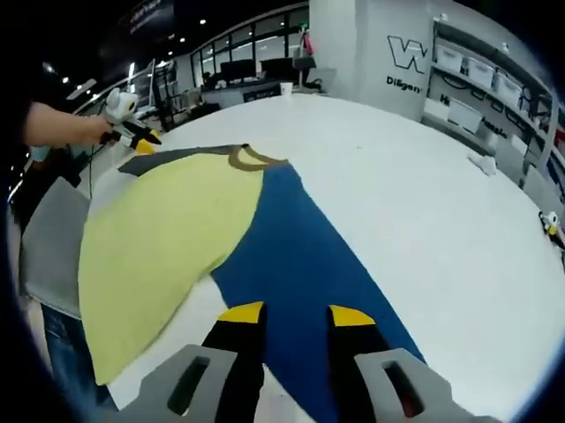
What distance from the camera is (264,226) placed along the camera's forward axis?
21.6cm

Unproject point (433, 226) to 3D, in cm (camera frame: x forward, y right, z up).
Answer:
(21.2, 20.2, -0.8)

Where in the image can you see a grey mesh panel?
(48, 256)

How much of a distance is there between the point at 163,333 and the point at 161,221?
0.547 feet

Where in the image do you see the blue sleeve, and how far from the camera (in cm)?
[300, 256], 18.8 cm

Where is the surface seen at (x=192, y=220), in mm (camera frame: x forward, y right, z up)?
(229, -135, -1)

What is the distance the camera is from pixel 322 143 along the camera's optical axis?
387 millimetres

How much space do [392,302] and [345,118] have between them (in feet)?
1.942

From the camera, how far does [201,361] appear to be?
5.0cm

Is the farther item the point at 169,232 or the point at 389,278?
the point at 169,232

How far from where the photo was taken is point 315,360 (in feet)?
0.385

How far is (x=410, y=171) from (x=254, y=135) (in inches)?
14.75

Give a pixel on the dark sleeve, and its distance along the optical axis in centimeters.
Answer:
(162,159), 39.2 centimeters

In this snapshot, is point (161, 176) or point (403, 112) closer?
point (161, 176)

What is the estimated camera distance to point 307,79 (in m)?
1.997

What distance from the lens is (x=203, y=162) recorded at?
1.103ft

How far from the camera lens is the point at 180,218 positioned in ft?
0.766

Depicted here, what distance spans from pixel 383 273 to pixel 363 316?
0.323 feet

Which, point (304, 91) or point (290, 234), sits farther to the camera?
point (304, 91)

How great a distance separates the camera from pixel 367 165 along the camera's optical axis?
0.319 metres
